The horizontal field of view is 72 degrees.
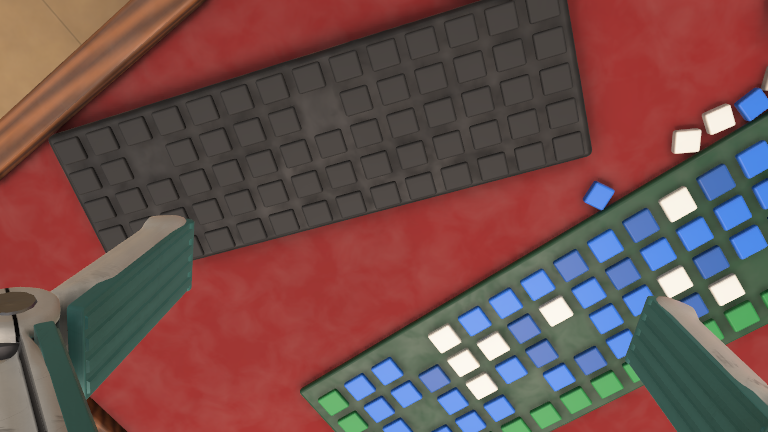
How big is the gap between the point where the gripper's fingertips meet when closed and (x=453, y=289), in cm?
53.9

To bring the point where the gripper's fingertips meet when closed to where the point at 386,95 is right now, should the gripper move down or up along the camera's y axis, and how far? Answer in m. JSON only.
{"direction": "up", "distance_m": 0.158}

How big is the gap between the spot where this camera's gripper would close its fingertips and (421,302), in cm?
54.6

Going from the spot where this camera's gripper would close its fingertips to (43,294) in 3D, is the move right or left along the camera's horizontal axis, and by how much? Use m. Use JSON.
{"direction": "left", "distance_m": 0.082}

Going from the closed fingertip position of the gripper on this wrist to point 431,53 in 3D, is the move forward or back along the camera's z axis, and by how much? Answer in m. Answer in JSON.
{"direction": "forward", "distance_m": 0.398}

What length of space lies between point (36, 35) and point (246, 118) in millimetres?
1080

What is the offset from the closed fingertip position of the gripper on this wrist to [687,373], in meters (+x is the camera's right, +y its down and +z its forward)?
(0.071, 0.018, -0.030)

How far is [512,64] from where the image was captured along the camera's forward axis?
1.863 ft

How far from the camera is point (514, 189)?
64.7 centimetres

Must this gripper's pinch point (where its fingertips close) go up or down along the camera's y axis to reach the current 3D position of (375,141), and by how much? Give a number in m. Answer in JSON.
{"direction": "up", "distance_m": 0.110}

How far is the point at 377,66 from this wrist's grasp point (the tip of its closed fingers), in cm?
44.6

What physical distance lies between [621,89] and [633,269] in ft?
0.727

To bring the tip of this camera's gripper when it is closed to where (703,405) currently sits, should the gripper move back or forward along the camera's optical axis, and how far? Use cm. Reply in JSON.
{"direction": "back", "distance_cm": 3.8}

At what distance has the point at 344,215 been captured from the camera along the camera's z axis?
637 mm

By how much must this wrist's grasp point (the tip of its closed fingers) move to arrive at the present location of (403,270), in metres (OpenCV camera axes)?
(0.015, 0.048, 0.522)

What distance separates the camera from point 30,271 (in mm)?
720

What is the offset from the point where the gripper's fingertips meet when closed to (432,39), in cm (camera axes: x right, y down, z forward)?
(4.2, -21.3, 39.2)

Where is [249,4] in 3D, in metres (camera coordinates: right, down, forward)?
(-0.150, -0.237, 0.588)

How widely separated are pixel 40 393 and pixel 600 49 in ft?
2.036

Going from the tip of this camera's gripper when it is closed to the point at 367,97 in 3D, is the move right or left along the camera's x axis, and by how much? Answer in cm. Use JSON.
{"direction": "left", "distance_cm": 2.9}
